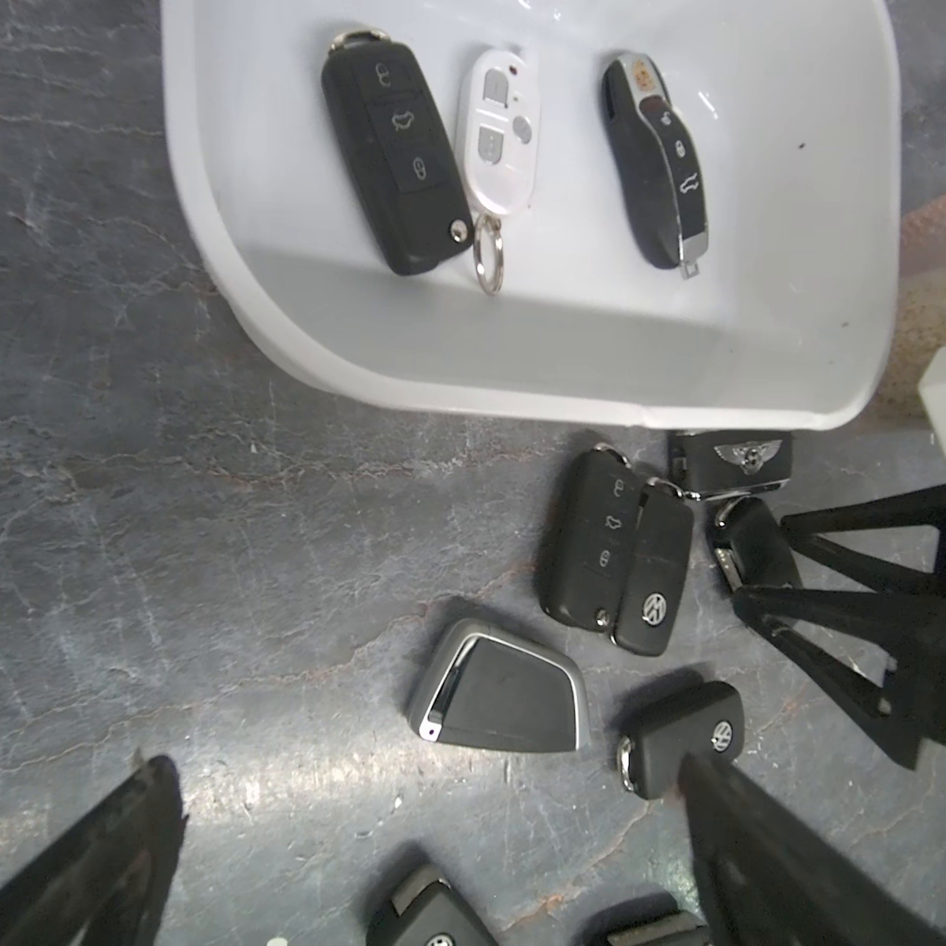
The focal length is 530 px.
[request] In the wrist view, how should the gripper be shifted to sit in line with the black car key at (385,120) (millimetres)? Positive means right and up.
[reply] [-13, 106]
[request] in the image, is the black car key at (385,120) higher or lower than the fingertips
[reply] higher
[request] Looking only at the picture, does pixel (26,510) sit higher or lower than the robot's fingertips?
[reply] higher
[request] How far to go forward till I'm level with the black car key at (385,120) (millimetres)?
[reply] 128
